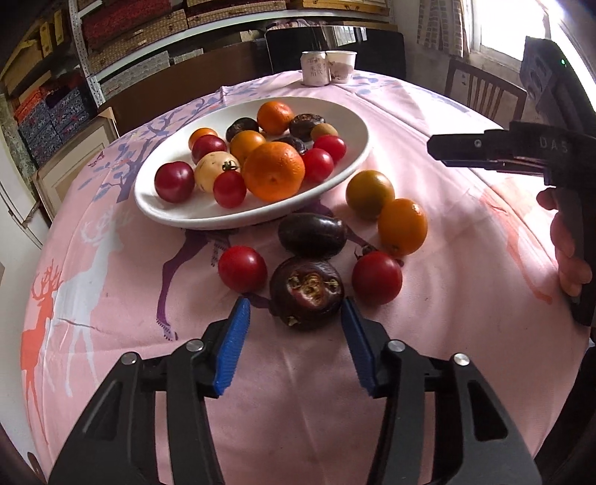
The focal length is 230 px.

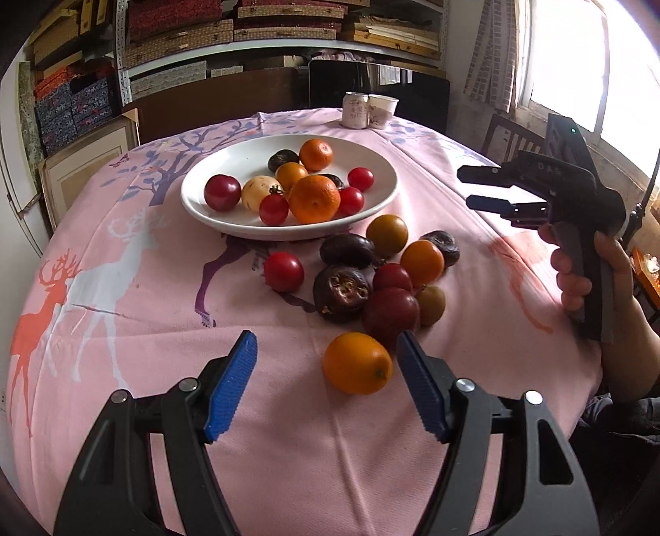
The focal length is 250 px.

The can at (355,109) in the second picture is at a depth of 51 cm.
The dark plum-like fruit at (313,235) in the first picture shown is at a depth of 13 cm.
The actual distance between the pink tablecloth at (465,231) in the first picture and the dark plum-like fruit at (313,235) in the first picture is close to 13 cm.
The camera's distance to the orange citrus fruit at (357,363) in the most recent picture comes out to 12 cm.
